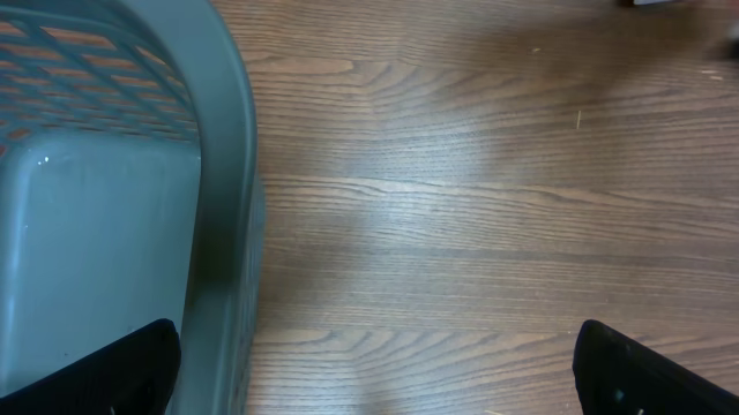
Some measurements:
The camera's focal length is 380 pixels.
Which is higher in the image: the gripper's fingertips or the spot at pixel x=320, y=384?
The gripper's fingertips.
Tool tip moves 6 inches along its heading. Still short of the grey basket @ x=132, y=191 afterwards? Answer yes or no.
Yes.
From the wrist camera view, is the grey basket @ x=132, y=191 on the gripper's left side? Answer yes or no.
Yes.
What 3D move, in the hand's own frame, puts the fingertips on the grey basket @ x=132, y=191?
Left by 9.1 inches, down by 2.8 inches and forward by 10.2 inches.
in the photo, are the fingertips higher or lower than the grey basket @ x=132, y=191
Lower.
